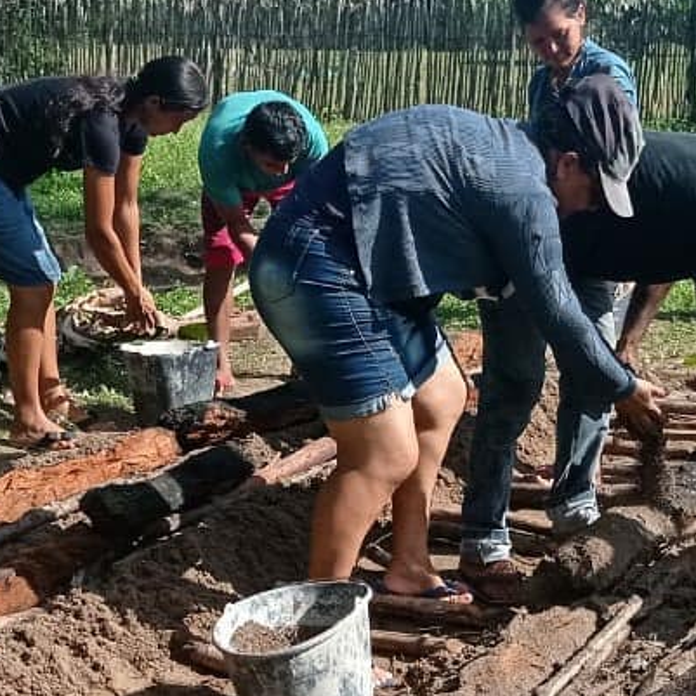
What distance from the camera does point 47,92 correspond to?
616 centimetres

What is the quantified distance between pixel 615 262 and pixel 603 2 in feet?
48.7

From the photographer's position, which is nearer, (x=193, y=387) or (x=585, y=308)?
(x=585, y=308)

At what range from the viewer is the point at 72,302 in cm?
785

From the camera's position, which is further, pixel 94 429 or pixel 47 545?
pixel 94 429

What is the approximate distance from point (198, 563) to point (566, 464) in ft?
4.38

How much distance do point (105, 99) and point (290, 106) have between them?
80 cm

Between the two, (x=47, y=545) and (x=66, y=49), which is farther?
(x=66, y=49)

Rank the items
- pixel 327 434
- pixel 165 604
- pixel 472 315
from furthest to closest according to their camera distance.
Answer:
1. pixel 472 315
2. pixel 327 434
3. pixel 165 604

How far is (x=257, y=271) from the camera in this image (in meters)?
3.96

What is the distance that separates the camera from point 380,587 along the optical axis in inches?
183

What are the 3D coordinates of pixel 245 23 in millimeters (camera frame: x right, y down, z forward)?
(-1208, -3880, 17664)

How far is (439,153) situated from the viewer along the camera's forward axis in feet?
12.7

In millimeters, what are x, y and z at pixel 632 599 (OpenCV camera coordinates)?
(862, 763, 4337)

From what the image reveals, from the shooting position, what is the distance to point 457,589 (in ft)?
15.1

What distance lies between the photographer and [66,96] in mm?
6130

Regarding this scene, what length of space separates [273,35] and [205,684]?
14.1 metres

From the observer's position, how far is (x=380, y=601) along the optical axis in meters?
4.58

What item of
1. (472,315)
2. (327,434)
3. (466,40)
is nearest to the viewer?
(327,434)

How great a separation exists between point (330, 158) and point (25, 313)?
2702 millimetres

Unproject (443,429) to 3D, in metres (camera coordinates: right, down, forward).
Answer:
(0.28, 0.24, 4.29)

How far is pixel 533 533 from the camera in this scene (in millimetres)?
5299

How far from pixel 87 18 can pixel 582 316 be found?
574 inches
